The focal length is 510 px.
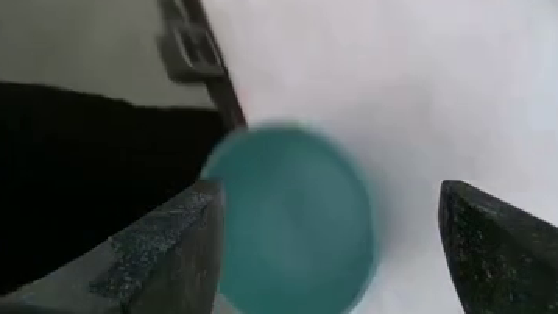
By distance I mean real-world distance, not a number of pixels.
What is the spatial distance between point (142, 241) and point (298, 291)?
0.328m

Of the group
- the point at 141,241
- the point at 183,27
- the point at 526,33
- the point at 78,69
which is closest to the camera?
the point at 141,241

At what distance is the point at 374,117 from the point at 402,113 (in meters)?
0.023

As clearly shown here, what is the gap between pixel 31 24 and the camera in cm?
212.6

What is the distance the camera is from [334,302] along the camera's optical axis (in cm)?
36.1

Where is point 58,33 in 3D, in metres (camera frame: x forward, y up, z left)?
(2.041, 0.505, 0.903)

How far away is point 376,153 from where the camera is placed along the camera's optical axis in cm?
40.0

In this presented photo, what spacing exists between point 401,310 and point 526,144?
0.154 metres

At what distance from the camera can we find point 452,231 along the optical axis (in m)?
0.099

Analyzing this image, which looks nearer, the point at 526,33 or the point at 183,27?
the point at 526,33

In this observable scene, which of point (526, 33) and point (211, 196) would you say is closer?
point (211, 196)

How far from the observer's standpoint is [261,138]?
0.377m

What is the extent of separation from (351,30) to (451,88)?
0.094 metres

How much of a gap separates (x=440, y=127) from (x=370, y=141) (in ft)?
0.186

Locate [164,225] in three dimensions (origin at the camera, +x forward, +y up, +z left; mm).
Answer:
(82, -11, 18)

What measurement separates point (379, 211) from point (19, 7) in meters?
2.253

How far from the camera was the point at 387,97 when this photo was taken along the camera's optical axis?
1.286ft

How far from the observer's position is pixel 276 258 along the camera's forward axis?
1.330ft

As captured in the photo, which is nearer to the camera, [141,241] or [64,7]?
[141,241]

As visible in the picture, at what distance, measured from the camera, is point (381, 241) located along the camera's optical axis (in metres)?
0.400

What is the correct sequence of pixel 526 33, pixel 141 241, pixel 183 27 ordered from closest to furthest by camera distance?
pixel 141 241 < pixel 526 33 < pixel 183 27

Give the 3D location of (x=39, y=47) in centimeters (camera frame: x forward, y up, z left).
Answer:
(211.0, 46.1, 101.0)

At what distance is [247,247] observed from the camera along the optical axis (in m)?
0.408
